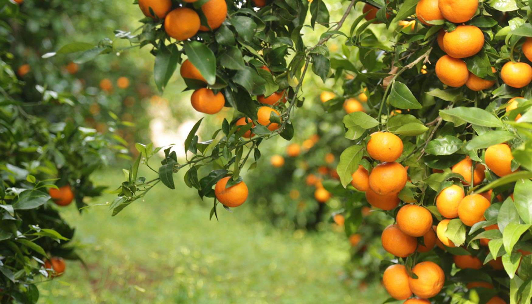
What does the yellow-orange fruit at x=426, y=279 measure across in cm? 6.2
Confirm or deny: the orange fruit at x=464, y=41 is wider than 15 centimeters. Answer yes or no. no
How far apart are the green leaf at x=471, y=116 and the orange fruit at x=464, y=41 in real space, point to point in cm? 16.1
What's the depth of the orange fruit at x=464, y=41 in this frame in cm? 98.3
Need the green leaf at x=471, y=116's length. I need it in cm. 9.7
